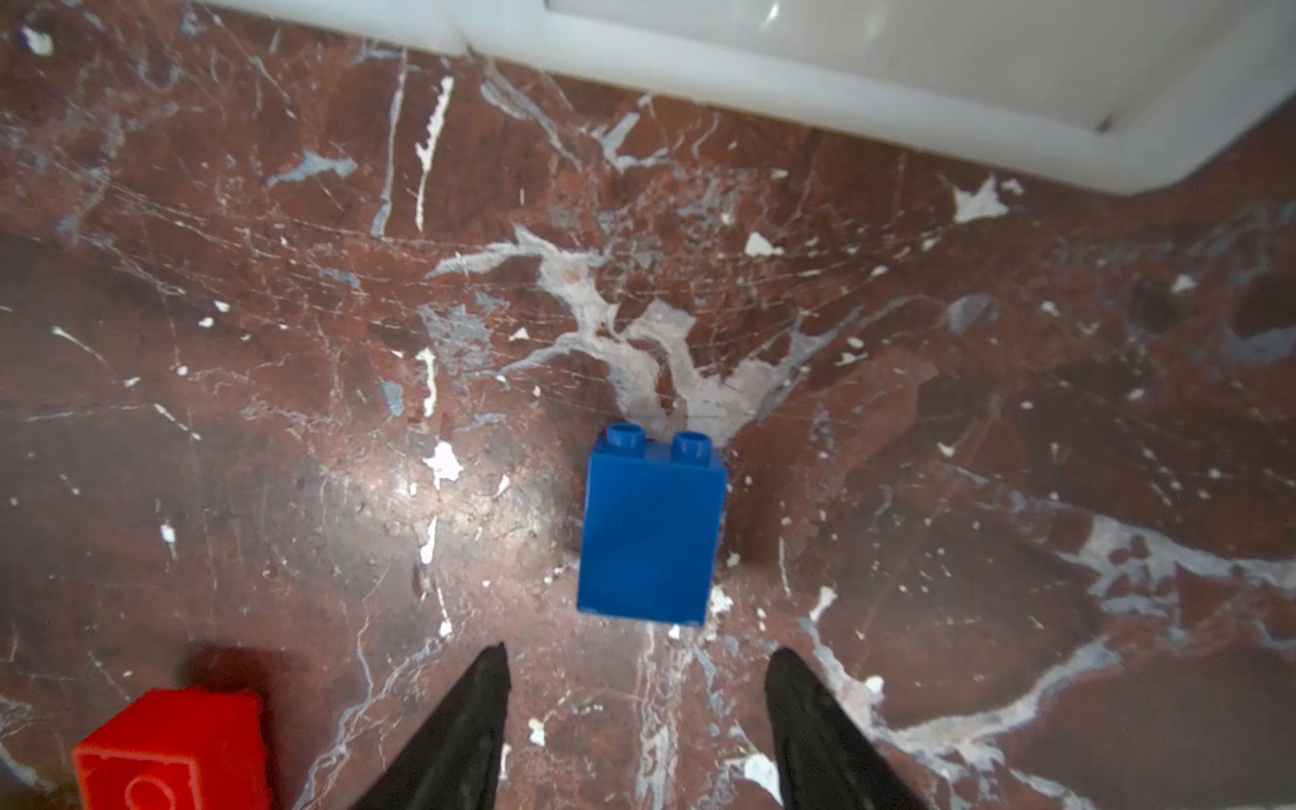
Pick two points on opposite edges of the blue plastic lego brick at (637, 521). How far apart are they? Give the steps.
Real size ≈ 3.2 cm
Opposite edges: (584, 515), (719, 532)
Apparent size = √((719 − 584)² + (532 − 515)²) = 136 px
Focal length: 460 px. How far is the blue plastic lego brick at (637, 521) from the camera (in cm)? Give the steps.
Distance = focal length × real size ÷ apparent size = 460 × 3.2 ÷ 136 = 10.8 cm
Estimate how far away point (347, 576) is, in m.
0.129
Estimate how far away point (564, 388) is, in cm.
11.6
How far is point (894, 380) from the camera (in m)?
0.113
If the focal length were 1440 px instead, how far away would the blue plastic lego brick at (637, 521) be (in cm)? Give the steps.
Distance = focal length × real size ÷ apparent size = 1440 × 3.2 ÷ 136 = 33.9 cm
